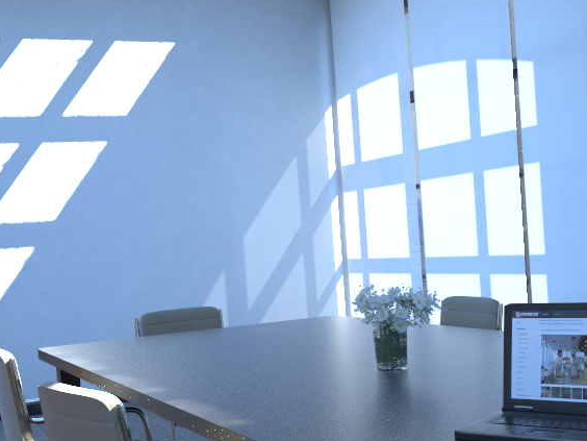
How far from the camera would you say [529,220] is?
6.40m

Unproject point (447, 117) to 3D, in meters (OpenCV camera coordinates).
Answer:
(1.18, -0.79, 7.19)

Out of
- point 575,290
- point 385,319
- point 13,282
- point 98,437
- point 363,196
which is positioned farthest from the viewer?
point 363,196

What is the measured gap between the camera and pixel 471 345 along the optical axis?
375cm

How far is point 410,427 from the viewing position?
7.40ft

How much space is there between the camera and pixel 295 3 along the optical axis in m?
8.69

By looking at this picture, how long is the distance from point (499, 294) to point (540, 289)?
1.47 feet

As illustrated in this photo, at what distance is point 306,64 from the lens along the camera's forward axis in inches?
343

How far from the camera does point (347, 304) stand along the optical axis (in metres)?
8.78

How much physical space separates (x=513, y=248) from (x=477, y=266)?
0.44 metres

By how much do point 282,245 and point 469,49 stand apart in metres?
2.60

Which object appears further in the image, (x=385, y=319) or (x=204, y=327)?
(x=204, y=327)

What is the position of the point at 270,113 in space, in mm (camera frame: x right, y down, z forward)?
(-217, -982, 8527)

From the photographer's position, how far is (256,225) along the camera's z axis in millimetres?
8407

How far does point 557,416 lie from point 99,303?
6.00m

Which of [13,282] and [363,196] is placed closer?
[13,282]

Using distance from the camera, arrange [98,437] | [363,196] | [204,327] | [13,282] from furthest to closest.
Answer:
1. [363,196]
2. [13,282]
3. [204,327]
4. [98,437]

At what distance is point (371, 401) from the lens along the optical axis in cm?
264

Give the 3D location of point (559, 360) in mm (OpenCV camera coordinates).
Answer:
(645, 339, 2246)

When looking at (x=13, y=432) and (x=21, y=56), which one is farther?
(x=21, y=56)

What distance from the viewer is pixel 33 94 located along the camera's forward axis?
7586 mm

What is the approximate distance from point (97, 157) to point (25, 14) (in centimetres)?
130

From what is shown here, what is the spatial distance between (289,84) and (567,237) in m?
3.42
